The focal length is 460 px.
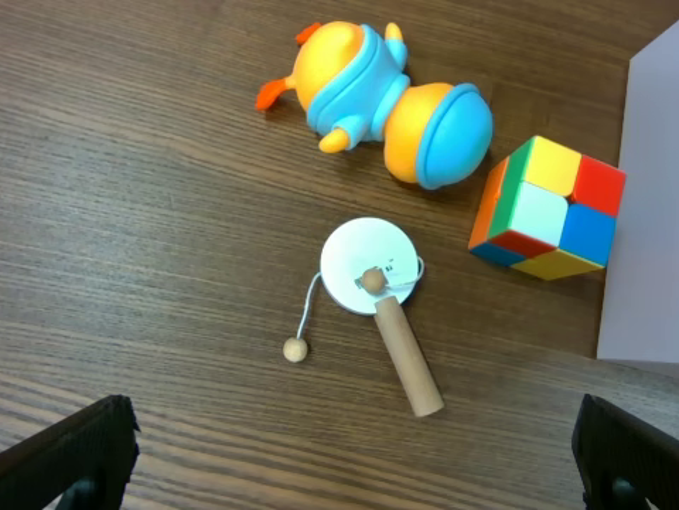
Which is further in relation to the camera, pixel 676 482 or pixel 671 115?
pixel 671 115

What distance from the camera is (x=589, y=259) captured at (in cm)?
20.4

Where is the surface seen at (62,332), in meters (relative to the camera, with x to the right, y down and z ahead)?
(-0.132, 0.037, 0.223)

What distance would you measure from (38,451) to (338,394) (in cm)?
17.1

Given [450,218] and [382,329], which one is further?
[450,218]

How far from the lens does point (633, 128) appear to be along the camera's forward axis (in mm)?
266

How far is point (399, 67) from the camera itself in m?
0.234

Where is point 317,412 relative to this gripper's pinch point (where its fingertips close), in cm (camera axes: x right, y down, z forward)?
(-1.4, 4.4, 13.3)

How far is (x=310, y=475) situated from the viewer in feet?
0.729

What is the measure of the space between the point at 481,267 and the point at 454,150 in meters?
0.071

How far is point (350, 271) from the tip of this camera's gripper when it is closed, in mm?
140

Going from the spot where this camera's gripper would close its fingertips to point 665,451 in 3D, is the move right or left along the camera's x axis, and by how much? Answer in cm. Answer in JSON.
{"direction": "right", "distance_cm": 4.6}

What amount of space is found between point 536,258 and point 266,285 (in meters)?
0.136

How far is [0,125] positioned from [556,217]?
0.278 meters

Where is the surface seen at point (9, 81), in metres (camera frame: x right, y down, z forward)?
(-0.171, -0.090, 0.243)

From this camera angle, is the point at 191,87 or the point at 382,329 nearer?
the point at 382,329

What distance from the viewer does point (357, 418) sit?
0.229 meters

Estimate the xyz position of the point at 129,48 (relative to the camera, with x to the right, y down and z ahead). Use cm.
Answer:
(-11.4, -11.2, 25.3)

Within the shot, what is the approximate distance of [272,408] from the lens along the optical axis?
22.6cm

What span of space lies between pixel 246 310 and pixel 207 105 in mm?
113

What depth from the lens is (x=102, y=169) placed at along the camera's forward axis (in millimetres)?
240

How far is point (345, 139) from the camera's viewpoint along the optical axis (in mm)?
225

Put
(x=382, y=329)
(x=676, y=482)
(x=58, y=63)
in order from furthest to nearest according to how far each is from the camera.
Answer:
(x=58, y=63) → (x=382, y=329) → (x=676, y=482)

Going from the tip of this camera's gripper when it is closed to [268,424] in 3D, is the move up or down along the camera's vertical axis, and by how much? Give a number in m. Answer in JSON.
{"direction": "down", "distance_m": 0.048}

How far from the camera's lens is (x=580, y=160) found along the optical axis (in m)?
0.211

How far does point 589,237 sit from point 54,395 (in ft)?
0.849

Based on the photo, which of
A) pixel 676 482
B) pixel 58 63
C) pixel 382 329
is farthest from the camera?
pixel 58 63
